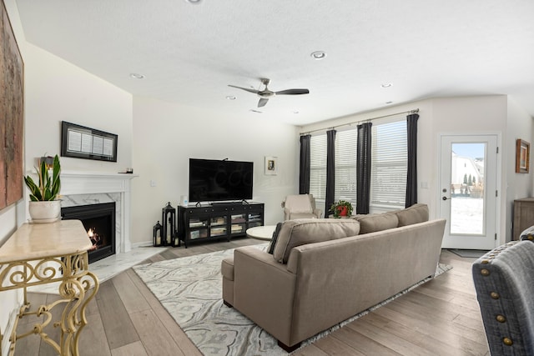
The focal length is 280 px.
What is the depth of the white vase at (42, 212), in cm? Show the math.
Edges: (28, 211), (60, 211)
Real size ≈ 24.6 cm
Size in pixels = 60 − 28 = 32 px
Distance from the camera = focal length × real size / size in pixels = 280 × 24.6 / 32 = 215.2 cm
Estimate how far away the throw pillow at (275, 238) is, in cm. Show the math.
Edges: (280, 222), (269, 253)
Real size ≈ 27.1 cm
Size in pixels = √((280 − 269)² + (253 − 222)²) = 33 px
Distance from the camera = focal length × real size / size in pixels = 280 × 27.1 / 33 = 229.9 cm
